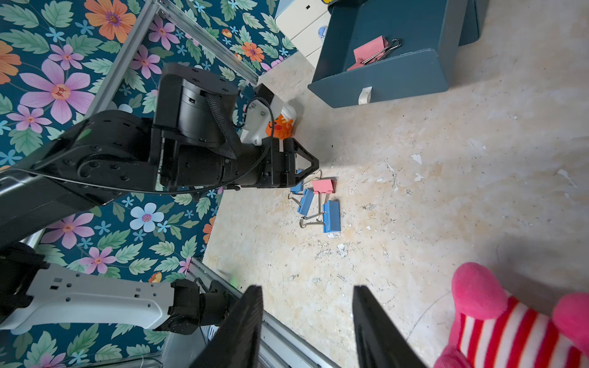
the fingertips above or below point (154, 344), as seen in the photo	Above.
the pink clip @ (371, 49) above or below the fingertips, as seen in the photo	Above.
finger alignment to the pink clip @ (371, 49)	Right by 0.102m and up by 0.114m.
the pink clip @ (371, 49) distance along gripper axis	0.307m.
